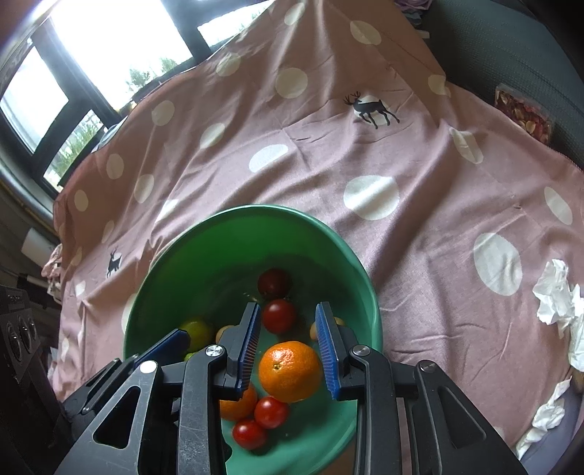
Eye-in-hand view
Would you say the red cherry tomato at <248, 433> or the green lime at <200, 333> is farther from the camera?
green lime
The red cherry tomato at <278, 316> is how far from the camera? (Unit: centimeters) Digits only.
17.2
